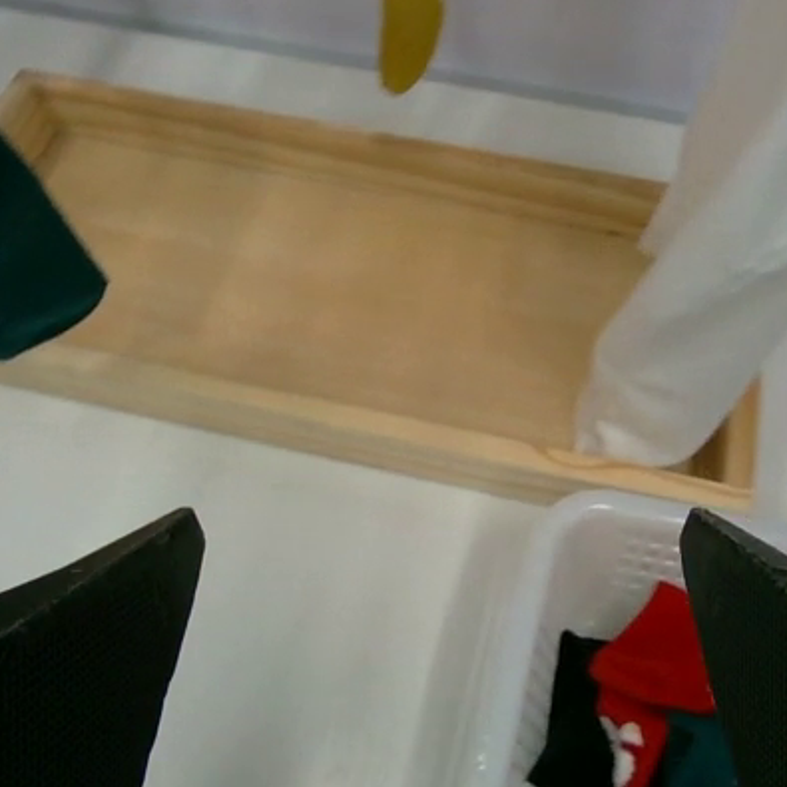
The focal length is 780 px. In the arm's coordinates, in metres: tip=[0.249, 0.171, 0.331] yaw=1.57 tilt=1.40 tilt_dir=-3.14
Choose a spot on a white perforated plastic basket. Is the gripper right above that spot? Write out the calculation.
White perforated plastic basket: pixel (602, 548)
Going straight down, the gripper lands at: (447, 746)
Gap right in the image ≈ 0.079 m
Gap up in the image ≈ 0.083 m
Image right, in the arm's axes = (cos(yaw), sin(yaw)) = (cos(1.57), sin(1.57)) = (0.001, 1.000)
Image up, in the arm's axes = (-sin(yaw), cos(yaw)) = (-1.000, 0.001)
Move = gap right * image right + gap up * image up = 0.079 * (0.001, 1.000) + 0.083 * (-1.000, 0.001) = (-0.083, 0.079) m
New position = tip + move = (0.249, 0.171) + (-0.083, 0.079) = (0.166, 0.250) m
Distance to move = sqrt((-0.083)^2 + 0.079^2) = 0.115 m
Lined up (within 0.02 m)? 0.115 >= 0.02, so no
